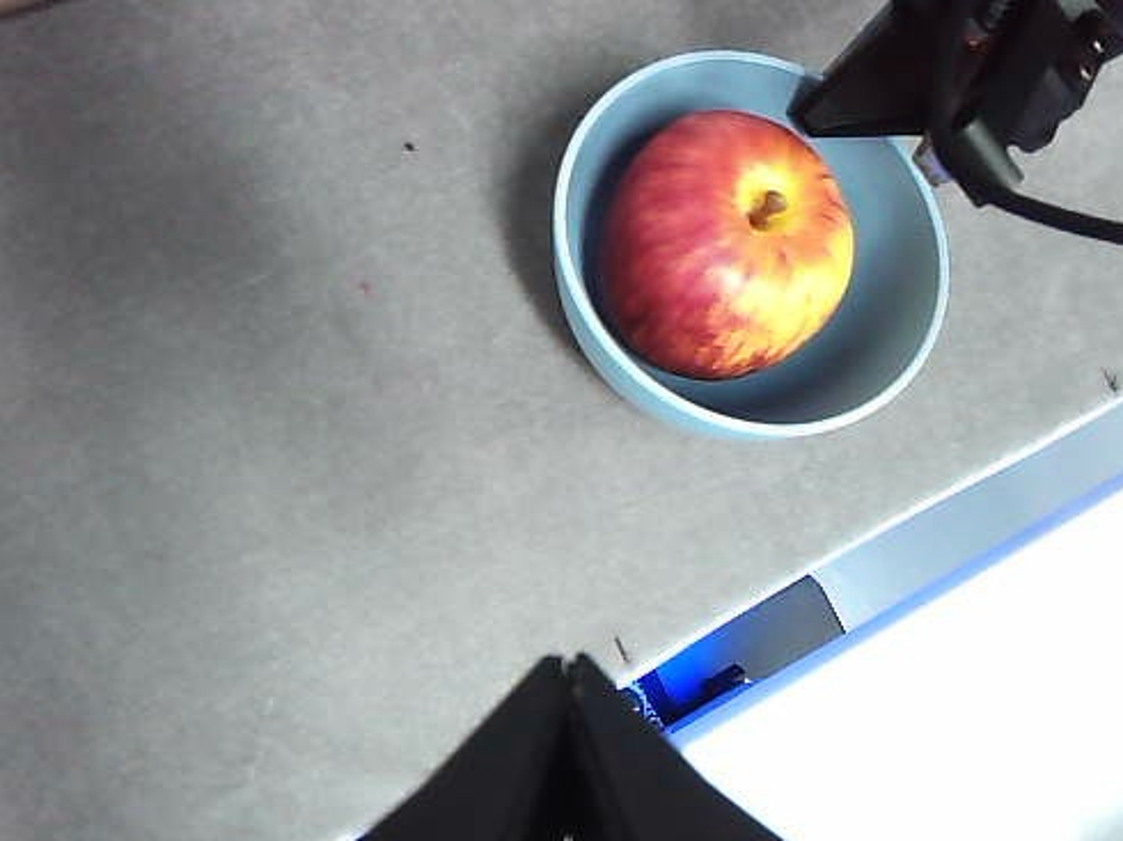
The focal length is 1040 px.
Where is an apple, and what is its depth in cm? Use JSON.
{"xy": [727, 225], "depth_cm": 28.5}
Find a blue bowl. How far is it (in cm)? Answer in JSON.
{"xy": [876, 340], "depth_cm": 31.4}
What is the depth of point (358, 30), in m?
0.336
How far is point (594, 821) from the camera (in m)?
0.100
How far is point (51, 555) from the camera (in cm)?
29.1
